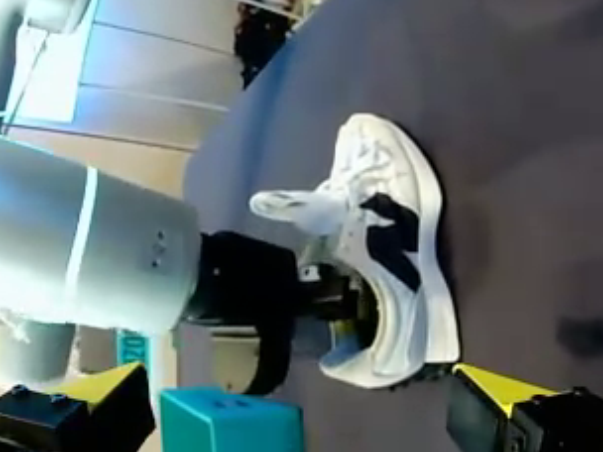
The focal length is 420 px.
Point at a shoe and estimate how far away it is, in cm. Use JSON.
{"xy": [375, 209], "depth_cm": 37.3}
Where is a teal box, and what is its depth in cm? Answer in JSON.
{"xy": [231, 447], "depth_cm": 50.7}
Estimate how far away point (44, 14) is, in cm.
48.7
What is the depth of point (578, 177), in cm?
27.7
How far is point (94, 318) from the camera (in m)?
0.222
